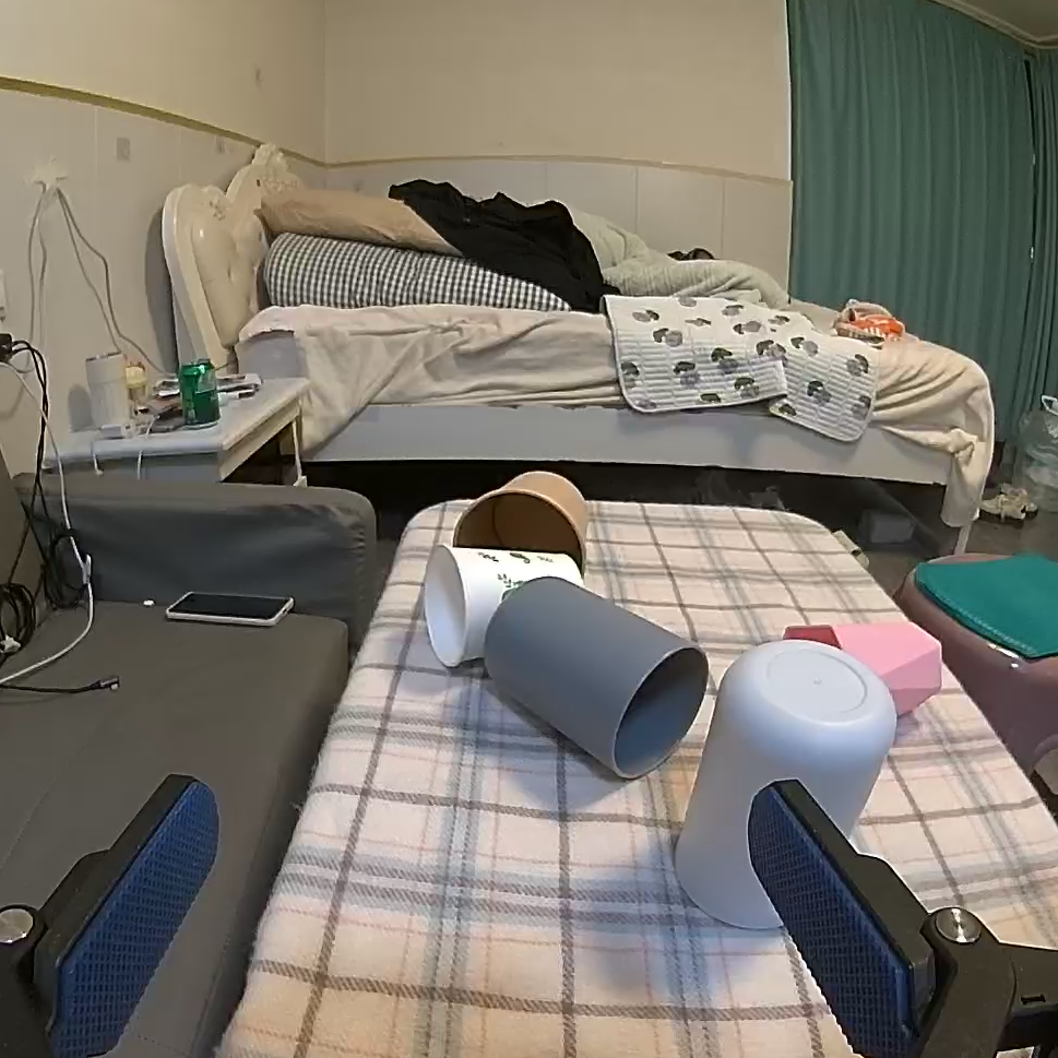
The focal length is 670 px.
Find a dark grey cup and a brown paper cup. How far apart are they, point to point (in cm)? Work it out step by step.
Dark grey cup: pixel (617, 684), depth ~ 29.0 cm
Brown paper cup: pixel (538, 511), depth ~ 43.7 cm
Difference across the image ~ 9.6 cm
Depth difference = 43.7 - 29.0 = 14.7 cm
Distance = sqrt(difference across the image**2 + depth difference**2) = sqrt(9.6**2 + 14.7**2) = 17.6 cm
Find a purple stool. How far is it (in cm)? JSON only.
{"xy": [1048, 703], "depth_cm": 45.6}
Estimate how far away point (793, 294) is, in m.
2.662
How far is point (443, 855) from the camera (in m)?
0.276
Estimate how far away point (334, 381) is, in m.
1.487
